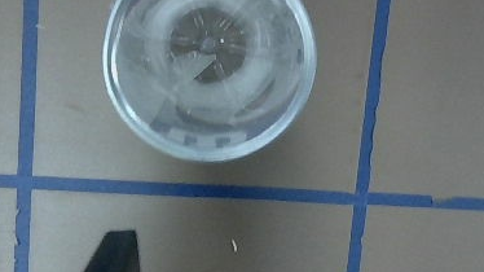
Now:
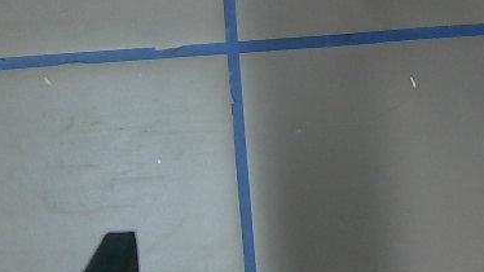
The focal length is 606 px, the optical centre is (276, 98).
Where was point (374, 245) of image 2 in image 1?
out of view
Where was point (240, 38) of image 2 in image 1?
[34, 172]
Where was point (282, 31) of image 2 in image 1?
[88, 171]
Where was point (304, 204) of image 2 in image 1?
out of view
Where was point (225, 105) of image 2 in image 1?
[8, 247]
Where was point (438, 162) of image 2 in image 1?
out of view
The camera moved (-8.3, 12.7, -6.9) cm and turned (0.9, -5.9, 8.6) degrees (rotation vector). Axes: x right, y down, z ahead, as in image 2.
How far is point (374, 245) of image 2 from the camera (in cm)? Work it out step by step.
In image 1: out of view, so can't triangulate
Depth by eye ~ 52.0 cm
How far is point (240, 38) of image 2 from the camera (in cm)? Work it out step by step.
In image 1: (34, 172)
Lens distortion: small
Without the rotation = (34, 172) rotated by (-0.9, 5.9, -8.6) degrees = (117, 209)
Shift in y = 209 - 38 = 171 px
Pixels from centre = 209 - 98 = 111 px
Depth = (focal length * move down - pixels from centre * move ahead) / shift = (606 * 12.7 - 111 * (-6.9)) / 171 = (7696.2 - (-765.9)) / 171 = 8462.1 / 171 = 49.5 cm
